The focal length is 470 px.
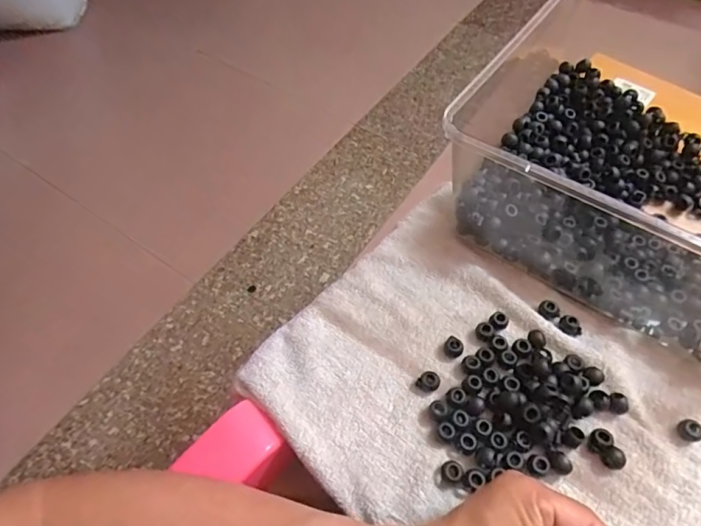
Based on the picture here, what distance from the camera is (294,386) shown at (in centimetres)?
38.3

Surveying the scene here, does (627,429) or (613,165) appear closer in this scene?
(627,429)

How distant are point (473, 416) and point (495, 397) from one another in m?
0.022

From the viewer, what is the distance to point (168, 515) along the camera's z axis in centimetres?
28.3

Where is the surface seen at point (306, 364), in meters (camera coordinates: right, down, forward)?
(-0.036, 0.084, 0.394)

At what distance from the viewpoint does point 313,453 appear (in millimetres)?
355

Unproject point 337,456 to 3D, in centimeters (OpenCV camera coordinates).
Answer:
(-1.0, 14.3, 35.4)

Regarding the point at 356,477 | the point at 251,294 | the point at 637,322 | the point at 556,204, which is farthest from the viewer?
the point at 251,294

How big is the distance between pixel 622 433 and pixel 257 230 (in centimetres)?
87.3

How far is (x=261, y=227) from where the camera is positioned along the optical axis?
1.097 meters

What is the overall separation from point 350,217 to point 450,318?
2.401 feet

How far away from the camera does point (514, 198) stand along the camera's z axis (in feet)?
1.420

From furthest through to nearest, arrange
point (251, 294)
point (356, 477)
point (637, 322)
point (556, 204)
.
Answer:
point (251, 294)
point (556, 204)
point (637, 322)
point (356, 477)

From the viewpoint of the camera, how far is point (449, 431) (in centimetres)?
35.3

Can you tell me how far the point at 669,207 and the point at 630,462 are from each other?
0.875 feet

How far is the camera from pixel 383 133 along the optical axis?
1280 millimetres

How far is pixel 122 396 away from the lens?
0.884 m

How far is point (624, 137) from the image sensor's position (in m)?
0.491

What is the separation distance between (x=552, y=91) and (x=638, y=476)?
1.212 feet

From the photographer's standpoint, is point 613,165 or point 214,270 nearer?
point 613,165

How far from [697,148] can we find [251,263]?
815mm

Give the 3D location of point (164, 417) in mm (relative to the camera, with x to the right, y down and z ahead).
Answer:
(-335, 279, 867)

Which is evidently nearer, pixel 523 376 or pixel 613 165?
pixel 523 376
